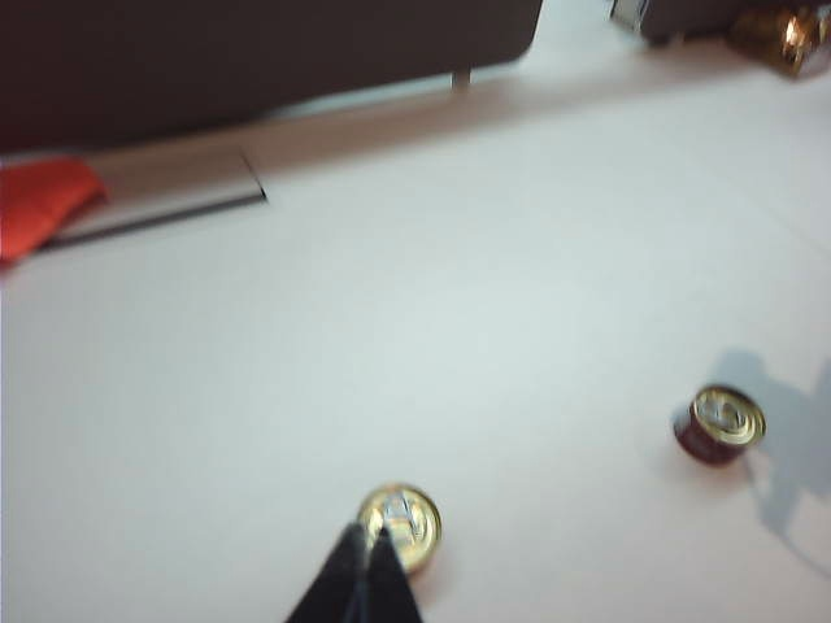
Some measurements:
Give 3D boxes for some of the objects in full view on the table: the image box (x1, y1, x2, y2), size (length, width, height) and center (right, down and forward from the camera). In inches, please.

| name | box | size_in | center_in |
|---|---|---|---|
| small gold tin can | [674, 385, 766, 465] | [2.0, 2.0, 1.7] | [9.2, 3.6, 18.0] |

